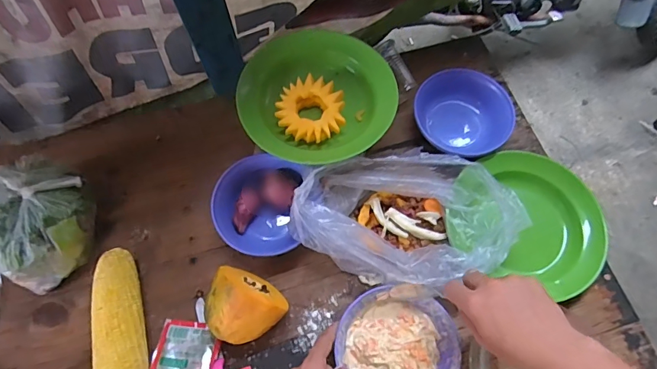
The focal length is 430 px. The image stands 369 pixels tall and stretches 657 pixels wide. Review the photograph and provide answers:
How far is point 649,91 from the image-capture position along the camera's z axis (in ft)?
7.264

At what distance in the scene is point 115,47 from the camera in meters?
0.776

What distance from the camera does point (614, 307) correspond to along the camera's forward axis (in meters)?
0.596

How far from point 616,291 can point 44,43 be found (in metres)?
0.955

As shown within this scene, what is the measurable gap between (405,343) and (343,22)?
0.710 meters

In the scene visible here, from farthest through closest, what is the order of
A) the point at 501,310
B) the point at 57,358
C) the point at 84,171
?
the point at 84,171, the point at 57,358, the point at 501,310

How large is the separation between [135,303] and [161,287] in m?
0.053

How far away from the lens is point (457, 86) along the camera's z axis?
2.366 ft

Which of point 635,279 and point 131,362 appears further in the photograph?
point 635,279

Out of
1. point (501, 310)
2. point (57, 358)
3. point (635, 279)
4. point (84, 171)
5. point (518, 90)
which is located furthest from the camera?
point (518, 90)

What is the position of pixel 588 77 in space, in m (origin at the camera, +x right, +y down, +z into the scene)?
(1.320, -0.546, 2.186)

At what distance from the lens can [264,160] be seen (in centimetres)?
63.6

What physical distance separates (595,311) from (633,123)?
74.44 inches

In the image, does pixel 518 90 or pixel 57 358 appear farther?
pixel 518 90

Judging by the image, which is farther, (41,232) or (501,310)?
(41,232)

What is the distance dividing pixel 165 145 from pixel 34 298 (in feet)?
0.928

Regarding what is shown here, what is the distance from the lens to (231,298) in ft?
1.637

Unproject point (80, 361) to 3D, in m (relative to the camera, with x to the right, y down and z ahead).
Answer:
(-0.330, 0.235, 0.571)

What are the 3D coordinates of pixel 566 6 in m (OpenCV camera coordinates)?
(1.015, -0.760, 1.832)

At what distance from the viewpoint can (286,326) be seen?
1.890 feet

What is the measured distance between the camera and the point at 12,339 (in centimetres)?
56.9

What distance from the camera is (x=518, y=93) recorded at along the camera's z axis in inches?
80.82

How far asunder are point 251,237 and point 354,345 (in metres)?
0.204
